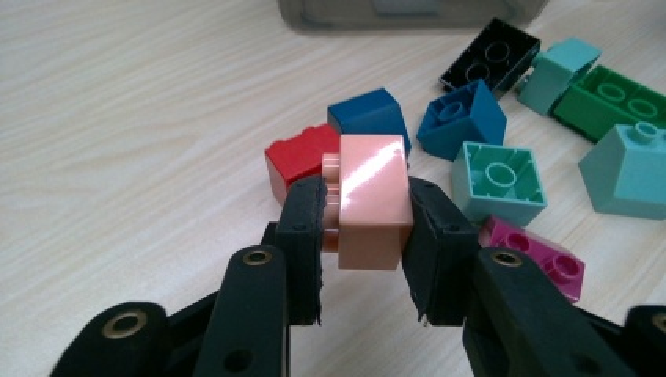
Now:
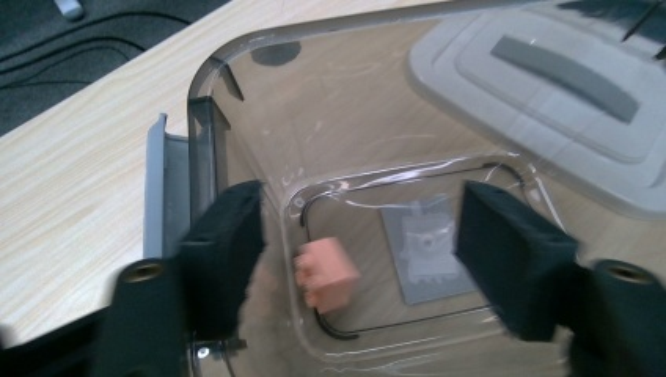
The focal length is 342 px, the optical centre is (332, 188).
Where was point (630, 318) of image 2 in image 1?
on the gripper
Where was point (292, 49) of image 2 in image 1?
out of view
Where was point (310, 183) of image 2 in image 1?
out of view
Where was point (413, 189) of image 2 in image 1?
out of view
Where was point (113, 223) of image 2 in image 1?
out of view
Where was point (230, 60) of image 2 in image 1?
out of view
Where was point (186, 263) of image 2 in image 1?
on the gripper
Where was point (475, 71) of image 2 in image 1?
out of view
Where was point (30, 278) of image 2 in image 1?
out of view
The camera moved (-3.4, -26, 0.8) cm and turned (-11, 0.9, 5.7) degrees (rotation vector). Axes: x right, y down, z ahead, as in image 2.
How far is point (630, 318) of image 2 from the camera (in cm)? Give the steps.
In image 1: it moves with the camera, so can't triangulate
Depth by eye ≈ 5.4 cm
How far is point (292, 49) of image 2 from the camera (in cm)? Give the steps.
In image 1: out of view, so can't triangulate
Depth by eye ≈ 15.7 cm
